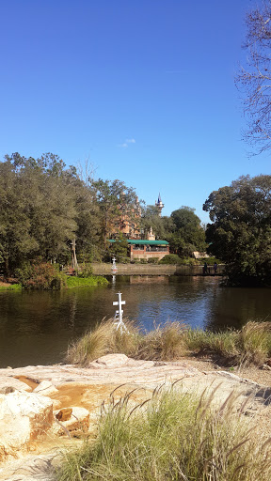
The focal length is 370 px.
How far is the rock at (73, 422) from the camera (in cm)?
335.9
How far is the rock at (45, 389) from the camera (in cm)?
487.5
